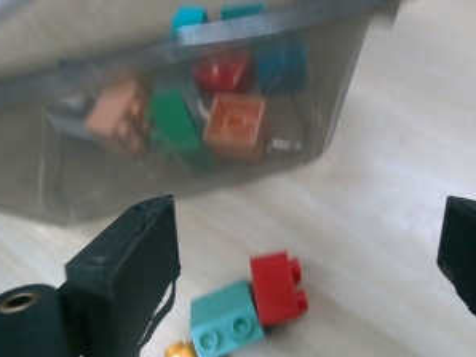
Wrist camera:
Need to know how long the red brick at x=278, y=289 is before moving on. 3 cm
